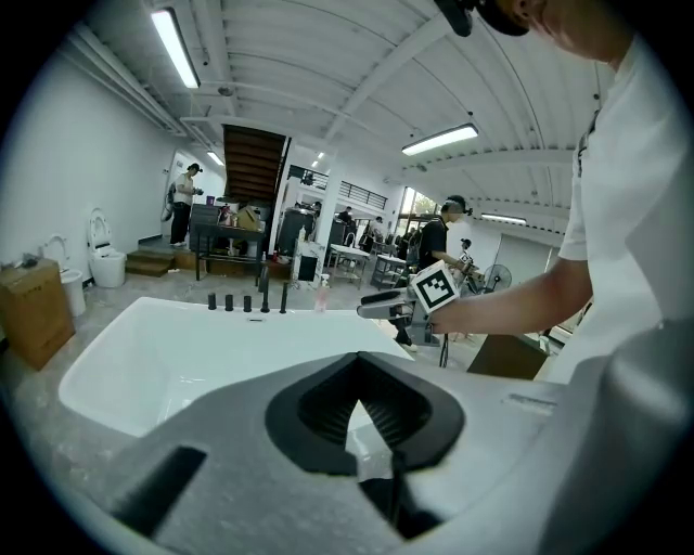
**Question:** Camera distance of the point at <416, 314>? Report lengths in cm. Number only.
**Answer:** 28.6

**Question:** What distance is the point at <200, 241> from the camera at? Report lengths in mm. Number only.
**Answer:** 2130

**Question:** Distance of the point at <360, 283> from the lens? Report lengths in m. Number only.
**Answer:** 3.736

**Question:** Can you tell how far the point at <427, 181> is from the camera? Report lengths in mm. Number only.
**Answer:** 3575

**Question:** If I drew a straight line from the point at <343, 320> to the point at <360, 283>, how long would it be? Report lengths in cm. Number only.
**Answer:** 268.9

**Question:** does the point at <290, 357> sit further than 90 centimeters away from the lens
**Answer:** Nope.

